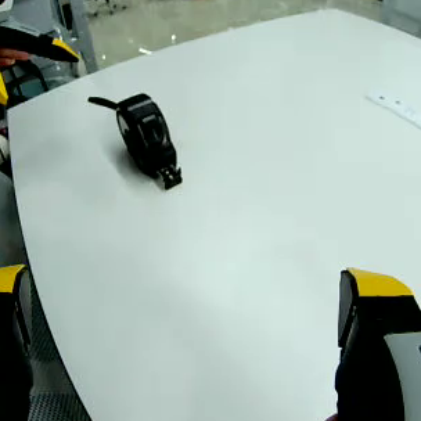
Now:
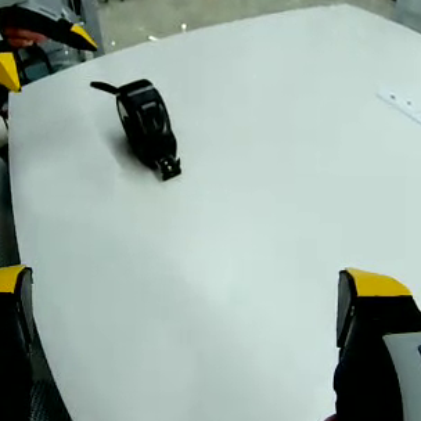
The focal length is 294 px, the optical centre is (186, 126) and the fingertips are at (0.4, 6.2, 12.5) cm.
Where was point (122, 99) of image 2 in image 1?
[122, 113]
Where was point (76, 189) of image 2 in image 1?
[81, 201]
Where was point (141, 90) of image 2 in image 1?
[141, 104]
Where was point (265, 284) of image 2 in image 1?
[266, 282]
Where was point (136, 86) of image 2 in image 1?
[135, 100]
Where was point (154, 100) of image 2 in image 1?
[153, 113]
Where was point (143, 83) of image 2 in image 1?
[142, 97]
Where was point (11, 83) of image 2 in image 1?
[2, 98]
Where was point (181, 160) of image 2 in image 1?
[182, 169]
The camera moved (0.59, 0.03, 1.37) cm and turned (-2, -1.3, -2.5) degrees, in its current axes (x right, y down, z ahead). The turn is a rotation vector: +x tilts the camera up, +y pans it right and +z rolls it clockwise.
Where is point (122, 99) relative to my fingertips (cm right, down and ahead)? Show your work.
Same point in image 1: (122, 113)
Lens distortion: small
Without the rotation = (122, 113) rotated by (2, 1.3, 2.5) degrees = (130, 100)
Shift in x = 130 - 122 = 8 px, too small to triangulate
Estimated depth ≈ 34.0 cm
Right of the camera = (x - centre x) · depth / focal length = (122 - 186) · 34.0 / 294 = -7.4 cm
Down from the camera = (y - centre y) · depth / focal length = (99 - 126) · 34.0 / 294 = -3.1 cm
From the fingertips = (right, down, depth) - fingertips = (-7.4, -3.1, 34.0) - (0.4, 6.2, 12.5) = (-7.8, -9.3, 21.5) cm
Would closing now pinch that exact spot? no
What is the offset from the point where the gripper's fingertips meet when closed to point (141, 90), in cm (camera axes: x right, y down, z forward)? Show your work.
Same point in image 1: (141, 104)
Lens distortion: small
Without the rotation = (141, 104) rotated by (2, 1.3, 2.5) degrees = (149, 92)
Shift in x = 149 - 141 = 8 px, too small to triangulate
Estimated depth ≈ 33.6 cm
Right of the camera = (x - centre x) · depth / focal length = (141 - 186) · 33.6 / 294 = -5.1 cm
Down from the camera = (y - centre y) · depth / focal length = (90 - 126) · 33.6 / 294 = -4.1 cm
From the fingertips = (right, down, depth) - fingertips = (-5.1, -4.1, 33.6) - (0.4, 6.2, 12.5) = (-5.5, -10.3, 21.1) cm
Would closing now pinch that exact spot? no
